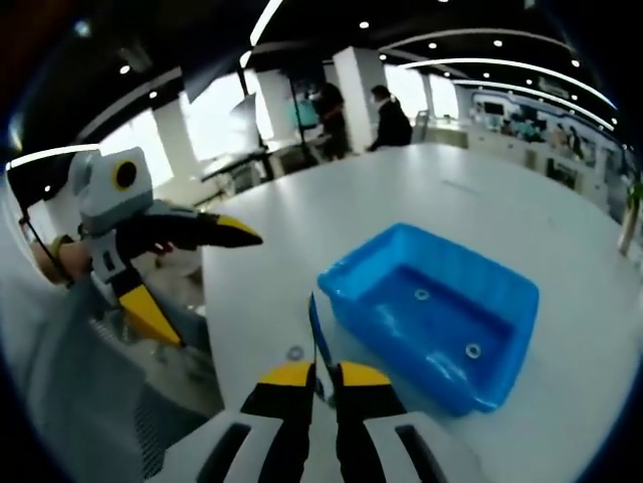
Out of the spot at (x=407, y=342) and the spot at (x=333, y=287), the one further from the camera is the spot at (x=333, y=287).
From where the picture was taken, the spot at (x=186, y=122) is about 102 in away.
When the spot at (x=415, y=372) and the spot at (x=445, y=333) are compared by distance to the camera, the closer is the spot at (x=415, y=372).
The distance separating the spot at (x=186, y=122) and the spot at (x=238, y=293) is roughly 161 in.
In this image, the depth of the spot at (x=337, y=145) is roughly 89 in.
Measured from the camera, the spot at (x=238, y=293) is 10 in away.
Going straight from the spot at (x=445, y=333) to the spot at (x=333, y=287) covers 4 in.
